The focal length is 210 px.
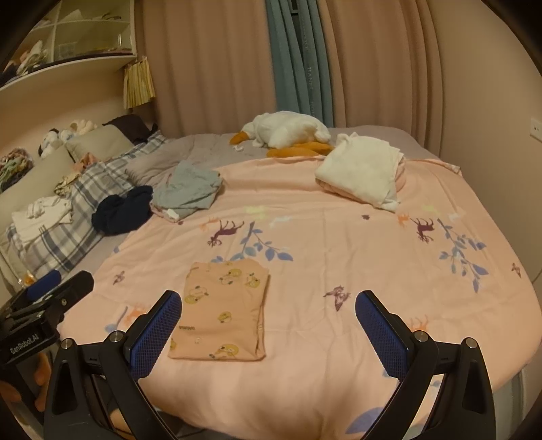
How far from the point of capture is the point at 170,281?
0.455 meters

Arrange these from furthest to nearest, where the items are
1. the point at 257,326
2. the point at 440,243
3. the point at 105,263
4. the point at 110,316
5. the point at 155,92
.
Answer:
1. the point at 155,92
2. the point at 105,263
3. the point at 440,243
4. the point at 110,316
5. the point at 257,326

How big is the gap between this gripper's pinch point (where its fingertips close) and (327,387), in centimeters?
23.6

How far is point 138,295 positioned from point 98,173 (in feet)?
2.451

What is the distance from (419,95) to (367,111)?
45.6cm

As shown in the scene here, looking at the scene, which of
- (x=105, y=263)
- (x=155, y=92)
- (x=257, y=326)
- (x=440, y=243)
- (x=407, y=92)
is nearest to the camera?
(x=257, y=326)

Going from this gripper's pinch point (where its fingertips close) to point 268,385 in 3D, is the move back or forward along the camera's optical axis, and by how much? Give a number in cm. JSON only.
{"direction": "forward", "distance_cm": 12.7}

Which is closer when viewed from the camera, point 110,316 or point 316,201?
point 110,316

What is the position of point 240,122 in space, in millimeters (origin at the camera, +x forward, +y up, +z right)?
(1336, 789, -213)

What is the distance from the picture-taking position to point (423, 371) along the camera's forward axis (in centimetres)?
4.2

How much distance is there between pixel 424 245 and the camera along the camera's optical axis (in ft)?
1.400

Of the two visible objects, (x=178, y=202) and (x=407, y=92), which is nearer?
(x=178, y=202)

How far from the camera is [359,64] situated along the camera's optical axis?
3.025ft

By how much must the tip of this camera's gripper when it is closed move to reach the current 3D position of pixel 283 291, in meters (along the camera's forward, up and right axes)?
(0.272, -0.079, 0.025)

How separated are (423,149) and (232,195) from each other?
3.364 ft

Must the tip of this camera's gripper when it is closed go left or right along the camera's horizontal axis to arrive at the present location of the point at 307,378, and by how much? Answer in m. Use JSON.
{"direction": "right", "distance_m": 0.056}

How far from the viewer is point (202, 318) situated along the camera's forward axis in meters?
0.335

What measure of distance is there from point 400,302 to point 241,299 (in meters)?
0.302

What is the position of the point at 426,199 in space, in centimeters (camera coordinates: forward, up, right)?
(55.7, 11.3, 52.7)

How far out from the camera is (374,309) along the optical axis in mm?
85

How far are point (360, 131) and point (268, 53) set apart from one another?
2.607 feet

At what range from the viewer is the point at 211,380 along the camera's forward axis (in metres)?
0.267

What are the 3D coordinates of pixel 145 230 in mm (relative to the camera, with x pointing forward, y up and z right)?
(649, 10, -439)

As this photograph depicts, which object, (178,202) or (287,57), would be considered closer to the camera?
(178,202)

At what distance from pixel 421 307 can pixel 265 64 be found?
1.503 metres

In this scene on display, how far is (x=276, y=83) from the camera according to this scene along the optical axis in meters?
1.134

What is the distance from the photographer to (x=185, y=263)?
1.649ft
